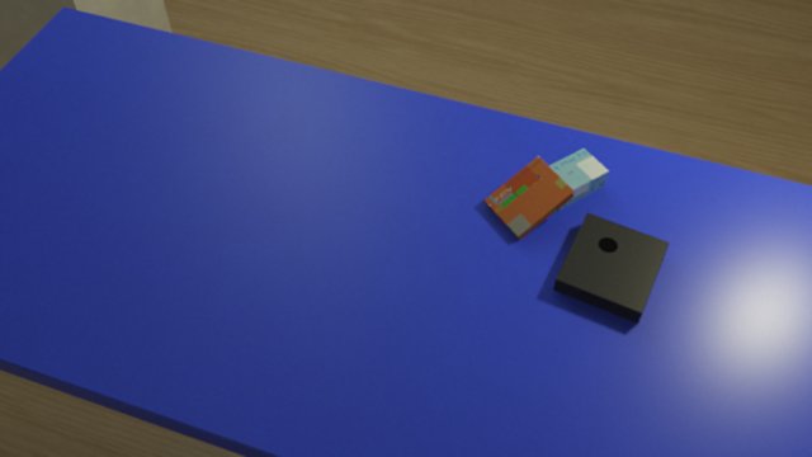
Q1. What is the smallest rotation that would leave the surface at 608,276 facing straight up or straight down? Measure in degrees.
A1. 0°

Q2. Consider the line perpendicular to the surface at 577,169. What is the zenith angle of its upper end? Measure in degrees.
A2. 0°

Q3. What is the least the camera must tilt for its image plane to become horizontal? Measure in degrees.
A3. 39°

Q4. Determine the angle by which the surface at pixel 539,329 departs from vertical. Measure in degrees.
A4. 90°

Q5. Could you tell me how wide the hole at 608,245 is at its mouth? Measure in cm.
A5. 2.2 centimeters

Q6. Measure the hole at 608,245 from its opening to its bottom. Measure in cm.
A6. 1.4 centimeters

